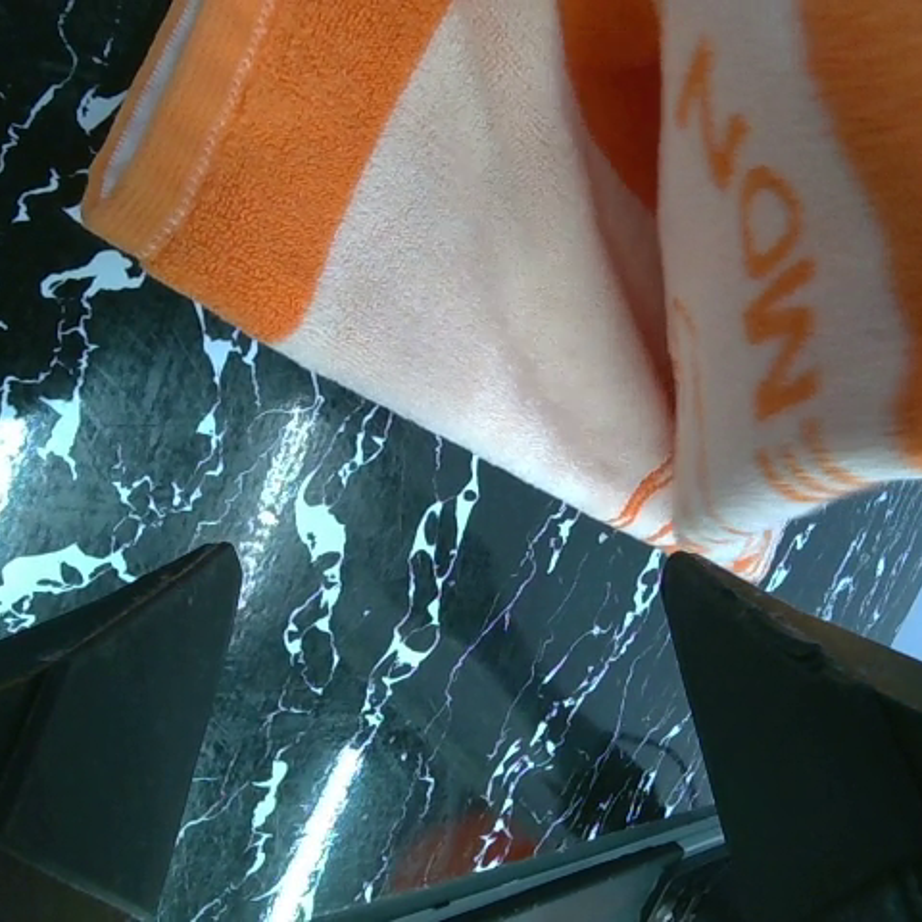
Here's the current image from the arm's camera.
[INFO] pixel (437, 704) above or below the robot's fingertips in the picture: below
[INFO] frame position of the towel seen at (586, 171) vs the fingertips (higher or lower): higher
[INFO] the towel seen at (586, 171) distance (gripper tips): 146 mm
